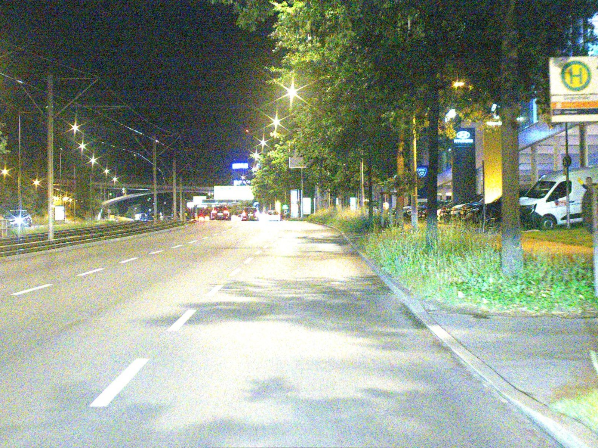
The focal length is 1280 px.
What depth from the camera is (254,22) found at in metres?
22.0

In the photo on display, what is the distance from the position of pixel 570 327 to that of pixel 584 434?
7.42 meters

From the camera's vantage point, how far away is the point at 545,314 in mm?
16724

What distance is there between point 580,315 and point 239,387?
6.77 metres

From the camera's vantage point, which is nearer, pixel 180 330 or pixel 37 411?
pixel 37 411

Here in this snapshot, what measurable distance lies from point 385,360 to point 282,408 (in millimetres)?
3374

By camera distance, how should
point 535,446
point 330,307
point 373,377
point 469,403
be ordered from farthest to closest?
point 330,307 > point 373,377 > point 469,403 > point 535,446

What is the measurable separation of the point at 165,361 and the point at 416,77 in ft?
63.1

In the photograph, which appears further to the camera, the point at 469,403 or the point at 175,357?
the point at 175,357

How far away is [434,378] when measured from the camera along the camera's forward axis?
11709 mm

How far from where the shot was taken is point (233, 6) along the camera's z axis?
2095 cm

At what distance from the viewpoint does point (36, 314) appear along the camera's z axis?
17770 mm

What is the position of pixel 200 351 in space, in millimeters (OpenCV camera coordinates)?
(-1055, 1359, 13669)

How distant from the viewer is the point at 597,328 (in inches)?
603

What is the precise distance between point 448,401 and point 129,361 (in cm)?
364

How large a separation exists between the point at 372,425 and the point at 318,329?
7178 mm

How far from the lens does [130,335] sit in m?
15.3

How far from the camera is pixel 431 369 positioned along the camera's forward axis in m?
12.4

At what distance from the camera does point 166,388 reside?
10.9 m

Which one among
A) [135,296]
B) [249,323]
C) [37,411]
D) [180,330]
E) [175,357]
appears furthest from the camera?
[135,296]

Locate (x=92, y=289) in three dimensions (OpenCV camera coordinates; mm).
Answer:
(-3732, 1181, 23159)

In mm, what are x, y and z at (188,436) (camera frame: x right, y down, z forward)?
(-741, 1424, 8629)

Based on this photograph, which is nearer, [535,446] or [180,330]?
[535,446]
